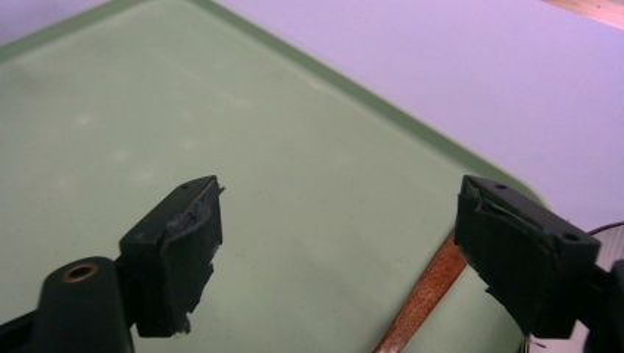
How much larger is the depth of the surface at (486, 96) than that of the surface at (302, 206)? 5.8 cm
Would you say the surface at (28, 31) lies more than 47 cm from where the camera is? no
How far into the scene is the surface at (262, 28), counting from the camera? 26.2 cm
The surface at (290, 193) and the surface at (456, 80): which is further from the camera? the surface at (456, 80)
